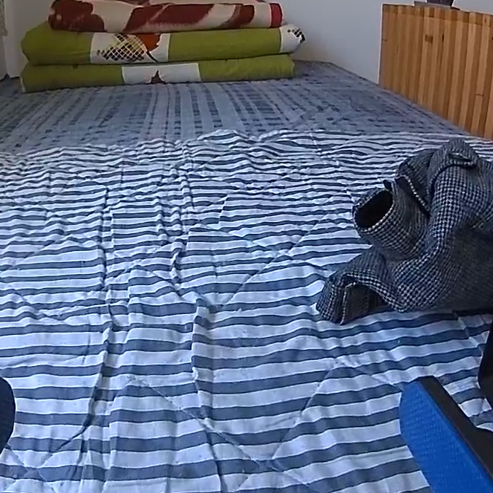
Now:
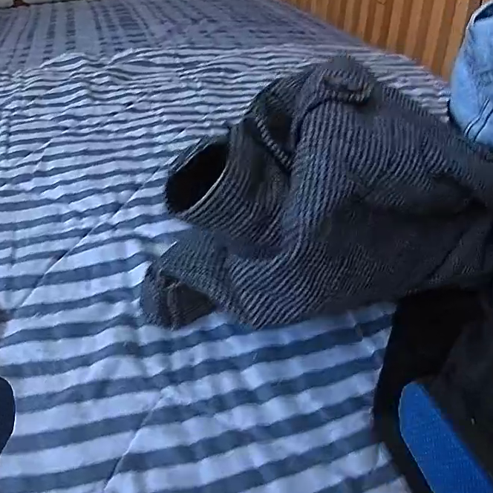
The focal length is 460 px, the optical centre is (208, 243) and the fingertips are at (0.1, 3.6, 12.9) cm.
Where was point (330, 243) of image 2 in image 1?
[454, 251]
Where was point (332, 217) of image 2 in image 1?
[455, 234]
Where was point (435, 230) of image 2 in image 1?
out of view
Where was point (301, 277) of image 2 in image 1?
[437, 271]
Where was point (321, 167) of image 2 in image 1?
[449, 204]
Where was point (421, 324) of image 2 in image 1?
out of view
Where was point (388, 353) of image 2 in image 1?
[487, 346]
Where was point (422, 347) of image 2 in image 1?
out of view
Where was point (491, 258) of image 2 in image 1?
out of view
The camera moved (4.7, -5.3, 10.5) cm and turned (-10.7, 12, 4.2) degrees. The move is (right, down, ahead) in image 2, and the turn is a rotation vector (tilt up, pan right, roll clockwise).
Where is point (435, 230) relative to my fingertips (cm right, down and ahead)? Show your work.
Same point in image 1: out of view, so can't triangulate
Depth ≈ 19.6 cm
Right of the camera ≈ 10.6 cm
Down from the camera ≈ -0.6 cm
From the fingertips = (right, down, depth) - fingertips = (10.6, -0.6, 19.6) - (0.1, 3.6, 12.9) = (10.5, -4.2, 6.7) cm
Would closing now pinch that exact spot? no
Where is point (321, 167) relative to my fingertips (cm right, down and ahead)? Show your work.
Same point in image 1: (449, 204)
Lens distortion: too large to triangulate
Depth ≈ 17.4 cm
Right of the camera ≈ 4.4 cm
Down from the camera ≈ -3.0 cm
From the fingertips = (right, down, depth) - fingertips = (4.4, -3.0, 17.4) - (0.1, 3.6, 12.9) = (4.3, -6.6, 4.5) cm
Would closing now pinch that exact spot? no
